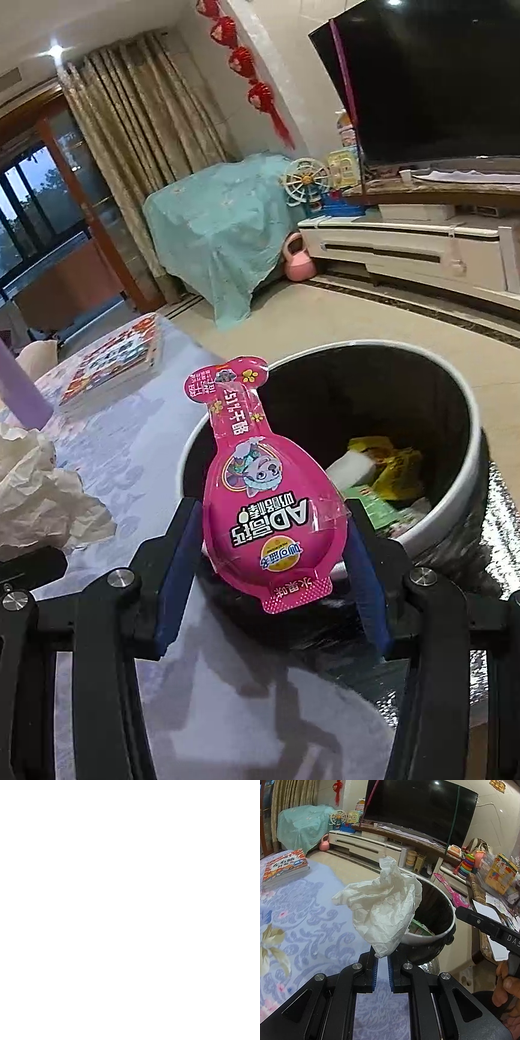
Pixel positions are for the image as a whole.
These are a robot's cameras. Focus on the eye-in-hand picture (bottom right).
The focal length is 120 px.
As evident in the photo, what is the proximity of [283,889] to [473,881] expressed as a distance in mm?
859

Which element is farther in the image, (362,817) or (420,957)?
(362,817)

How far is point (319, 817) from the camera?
3.795 feet

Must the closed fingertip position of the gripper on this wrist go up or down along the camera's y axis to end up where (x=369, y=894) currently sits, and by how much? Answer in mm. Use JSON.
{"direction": "up", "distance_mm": 48}

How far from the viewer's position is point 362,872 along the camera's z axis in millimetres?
1235

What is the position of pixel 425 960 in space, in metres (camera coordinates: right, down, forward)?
(0.067, 0.091, 0.206)

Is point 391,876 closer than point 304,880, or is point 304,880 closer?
point 391,876

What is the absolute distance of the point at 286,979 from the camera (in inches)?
4.43

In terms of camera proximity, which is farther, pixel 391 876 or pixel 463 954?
pixel 463 954

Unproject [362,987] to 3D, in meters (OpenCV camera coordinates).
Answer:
(-0.016, 0.046, 0.061)

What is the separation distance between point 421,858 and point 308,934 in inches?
45.96

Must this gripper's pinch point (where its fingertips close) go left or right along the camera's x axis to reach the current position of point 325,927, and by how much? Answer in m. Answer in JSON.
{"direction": "left", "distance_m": 0.102}

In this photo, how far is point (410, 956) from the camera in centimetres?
19.5

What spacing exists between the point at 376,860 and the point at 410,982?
136.1 centimetres

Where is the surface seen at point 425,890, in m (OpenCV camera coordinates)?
(0.099, -0.053, 0.332)

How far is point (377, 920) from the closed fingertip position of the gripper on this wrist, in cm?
5.9

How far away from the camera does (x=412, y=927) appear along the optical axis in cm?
27.5

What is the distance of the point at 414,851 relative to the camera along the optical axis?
3.664 feet

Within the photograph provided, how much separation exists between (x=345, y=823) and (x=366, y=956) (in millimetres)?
1787

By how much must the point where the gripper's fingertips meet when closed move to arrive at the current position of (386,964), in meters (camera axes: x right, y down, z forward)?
(0.005, 0.044, 0.042)

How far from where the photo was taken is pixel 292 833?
1028mm

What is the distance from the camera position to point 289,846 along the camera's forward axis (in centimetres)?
114.1

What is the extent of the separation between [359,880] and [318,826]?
1106 mm

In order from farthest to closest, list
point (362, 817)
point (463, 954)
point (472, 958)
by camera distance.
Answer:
point (362, 817)
point (463, 954)
point (472, 958)

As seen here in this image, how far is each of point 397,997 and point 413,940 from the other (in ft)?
0.303

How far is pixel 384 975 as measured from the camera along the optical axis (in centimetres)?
16.1

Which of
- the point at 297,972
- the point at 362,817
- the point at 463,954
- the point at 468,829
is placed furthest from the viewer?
the point at 362,817
